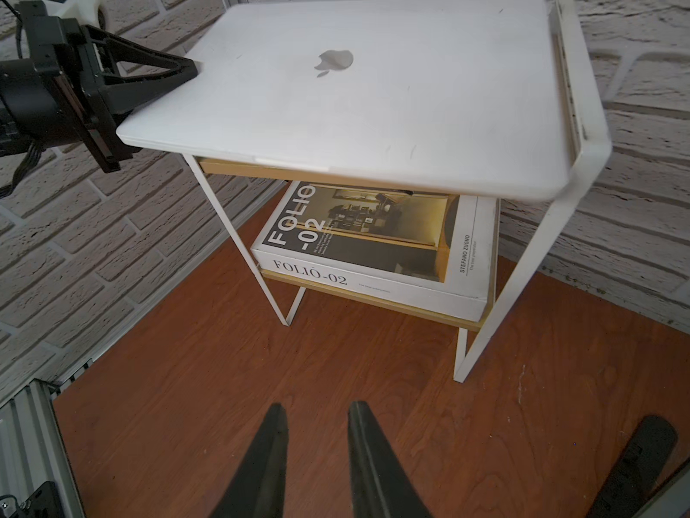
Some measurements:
Operator: Which lies at a shorter distance from the camera: the surface at (138,362) or the surface at (468,153)?
Robot: Should be the surface at (468,153).
Operator: Estimate the distance from the camera to the surface at (450,440).
Robot: Its depth is about 401 mm.
Operator: Report the depth value at the surface at (546,456).
Robot: Roughly 381 mm from the viewpoint.
Operator: What is the distance between the surface at (93,198) and the surface at (138,362), measured point to point?
Robot: About 298 mm, straight-line.
Operator: From the camera, how far is the surface at (93,198)?
Robot: That's 491 mm.
Operator: How much distance separates the camera from the surface at (30,491)?
Robot: Its depth is about 419 mm.
Operator: Measure how far the surface at (450,440) and the surface at (546,456) are from each other.
Robot: Just about 109 mm.
